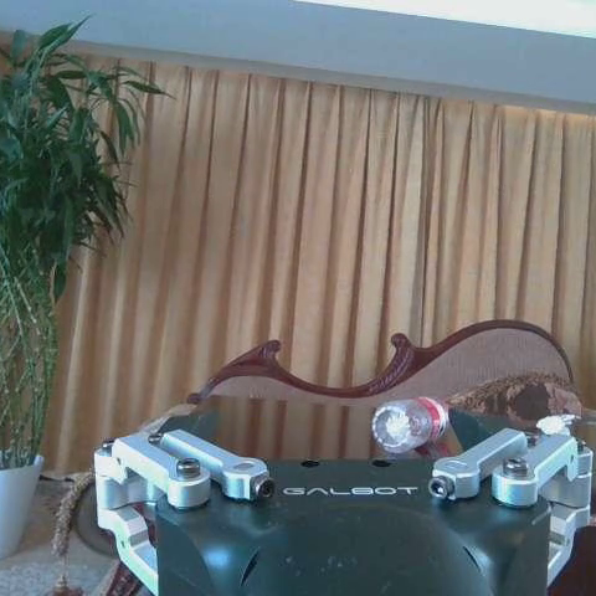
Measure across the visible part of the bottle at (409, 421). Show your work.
Actual span ~ 6.0 cm
Edges: (405, 400), (415, 448)
Apparent span = sqrt((415 - 405)**2 + (448 - 400)**2) = 49 px
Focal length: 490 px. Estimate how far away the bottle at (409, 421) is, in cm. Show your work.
Depth = focal length * actual span / apparent span = 490 * 6.0 / 49 = 60.0 cm
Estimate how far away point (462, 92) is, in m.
2.75
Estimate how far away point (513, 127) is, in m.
2.87
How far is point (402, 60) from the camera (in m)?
2.36
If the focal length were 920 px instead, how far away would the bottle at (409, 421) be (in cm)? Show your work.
Depth = focal length * actual span / apparent span = 920 * 6.0 / 49 = 112.7 cm
